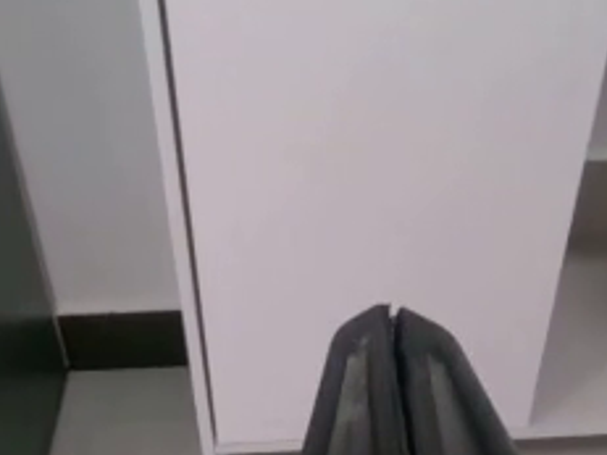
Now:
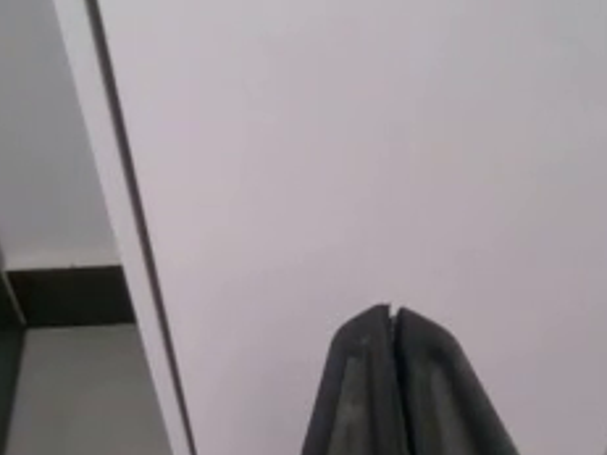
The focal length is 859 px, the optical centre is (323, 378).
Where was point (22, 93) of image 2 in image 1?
[84, 165]
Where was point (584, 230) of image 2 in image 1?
[490, 202]
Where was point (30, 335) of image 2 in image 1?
[71, 375]
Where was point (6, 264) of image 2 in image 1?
[57, 309]
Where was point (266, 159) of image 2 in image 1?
[272, 143]
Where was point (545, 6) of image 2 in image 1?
[444, 39]
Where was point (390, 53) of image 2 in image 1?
[350, 70]
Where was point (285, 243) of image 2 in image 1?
[284, 209]
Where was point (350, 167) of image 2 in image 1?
[327, 151]
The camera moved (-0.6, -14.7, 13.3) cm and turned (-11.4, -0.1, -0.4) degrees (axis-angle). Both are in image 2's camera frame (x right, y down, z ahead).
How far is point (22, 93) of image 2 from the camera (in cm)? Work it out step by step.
Match in image 1: (84, 165)
Lens distortion: small
With the camera's turn undone = (84, 165) rotated by (11.4, 0.1, 0.4) degrees = (70, -30)
Parallax in y = -30 - 93 = -123 px
Pixels from centre = -30 - 378 = -408 px
Depth = (focal length * move down - pixels from centre * move ahead) / parallax = (859 * (-14.7) - (-408) * 13.3) / (-123) = (-12627.3 - (-5426.4)) / (-123) = -7200.9 / (-123) = 58.5 cm
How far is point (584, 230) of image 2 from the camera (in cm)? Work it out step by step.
Match in image 1: (490, 202)
Lens distortion: small
With the camera's turn undone = (490, 202) rotated by (11.4, 0.1, 0.4) degrees = (504, 15)
Parallax in y = 15 - 230 = -215 px
Pixels from centre = 15 - 378 = -363 px
Depth = (focal length * move down - pixels from centre * move ahead) / parallax = (859 * (-14.7) - (-363) * 13.3) / (-215) = (-12627.3 - (-4827.9)) / (-215) = -7799.4 / (-215) = 36.3 cm
